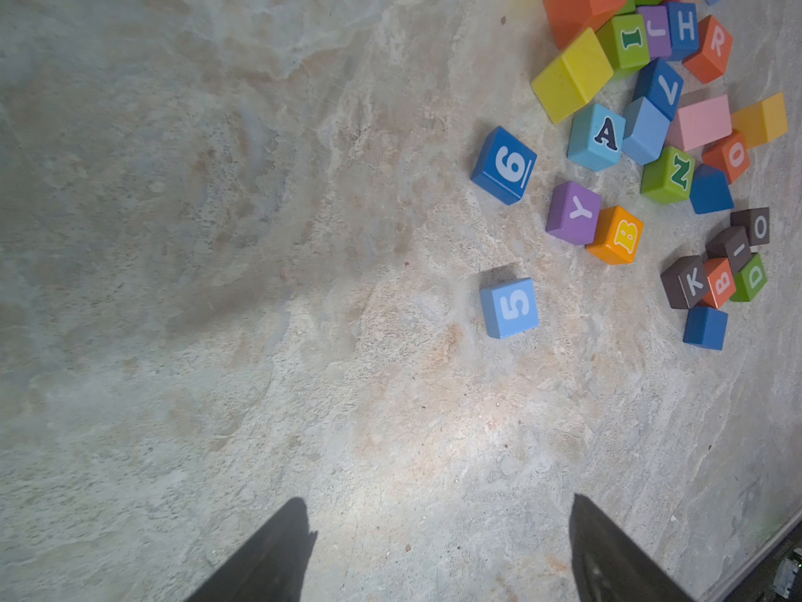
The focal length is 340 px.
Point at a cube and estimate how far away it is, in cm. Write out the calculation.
Location: (511, 312)
Endpoints: (484, 314), (536, 304)
Apparent span = √((536 − 484)² + (314 − 304)²) = 53 px
True span ≈ 3.3 cm
Depth = focal length × true span ÷ apparent span = 340 × 3.3 ÷ 53 = 21.2 cm
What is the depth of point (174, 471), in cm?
15.6
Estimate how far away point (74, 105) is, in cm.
13.5
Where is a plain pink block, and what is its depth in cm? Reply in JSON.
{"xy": [701, 124], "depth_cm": 25.3}
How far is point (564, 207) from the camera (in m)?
0.213
